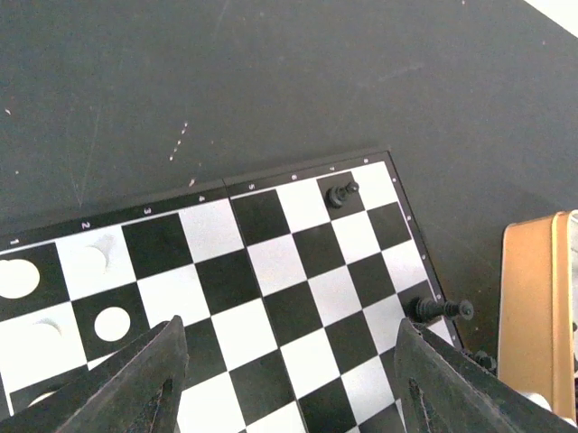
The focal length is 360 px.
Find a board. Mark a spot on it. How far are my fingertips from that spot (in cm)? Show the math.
Where the fingertips would meet: at (292, 340), depth ≈ 9.6 cm
Board: at (271, 262), depth ≈ 22.0 cm
Forward = object depth - fingertip depth = 22.0 - 9.6 = 12.4 cm
Right of the fingertips ≈ -1.2 cm
Down from the fingertips ≈ -0.6 cm
Straight-line distance = sqrt(forward^2 + right^2 + down^2) = sqrt(12.4^2 + (-1.2)^2 + (-0.6)^2) = 12.5 cm
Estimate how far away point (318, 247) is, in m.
0.235
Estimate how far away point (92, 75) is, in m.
0.221
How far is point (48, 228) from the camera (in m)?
0.178
